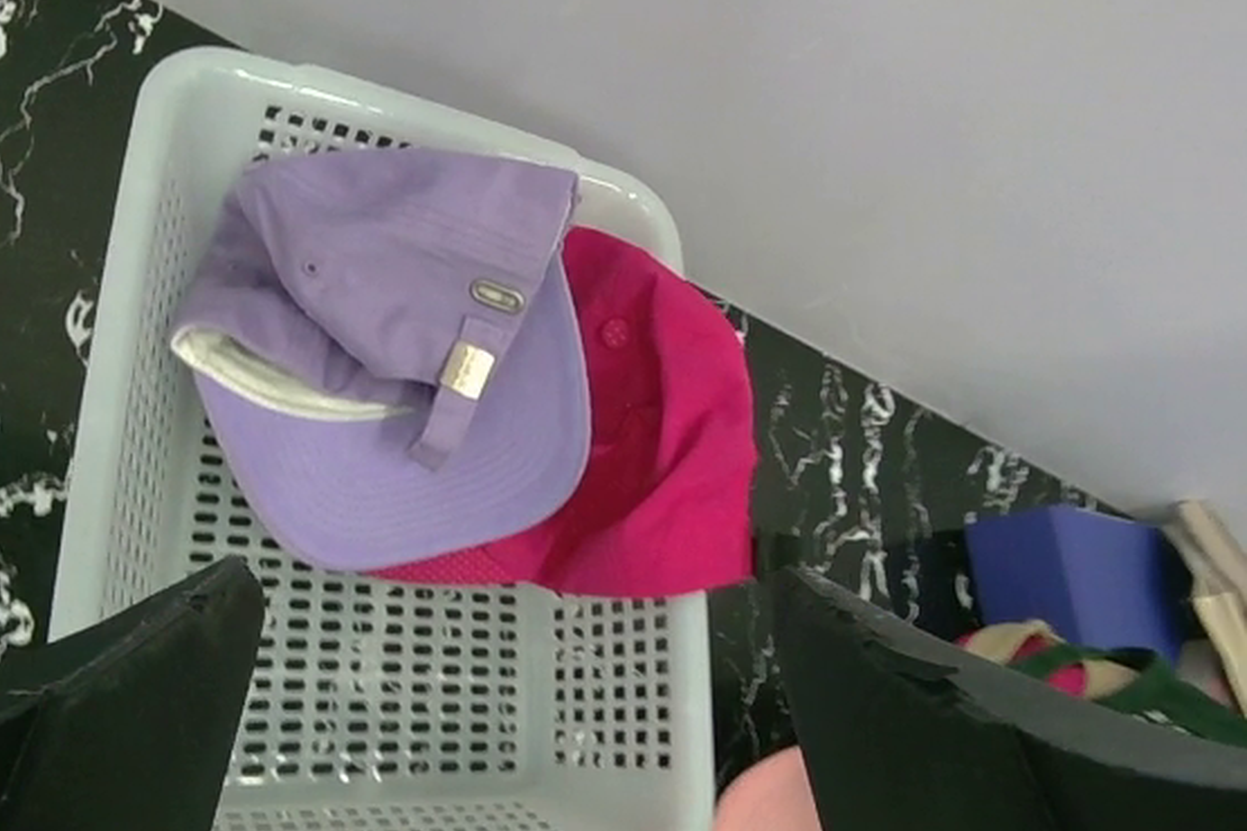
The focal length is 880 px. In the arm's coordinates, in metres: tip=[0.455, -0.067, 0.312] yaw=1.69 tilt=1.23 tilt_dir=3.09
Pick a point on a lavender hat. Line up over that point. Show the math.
Lavender hat: at (376, 329)
Going straight down, the gripper lands at: (236, 694)
Gap right in the image ≈ 0.027 m
Gap up in the image ≈ 0.149 m
Image right, in the arm's axes = (cos(yaw), sin(yaw)) = (cos(1.69), sin(1.69)) = (-0.119, 0.993)
Image up, in the arm's axes = (-sin(yaw), cos(yaw)) = (-0.993, -0.119)
Move = gap right × image right + gap up × image up = 0.027 × (-0.119, 0.993) + 0.149 × (-0.993, -0.119) = (-0.151, 0.009) m
New position = tip + move = (0.455, -0.067) + (-0.151, 0.009) = (0.304, -0.058) m
Distance to move = √((-0.151)² + 0.009²) = 0.151 m
Lined up before the move (within 0.02 m)? 0.151 ≥ 0.02, so no
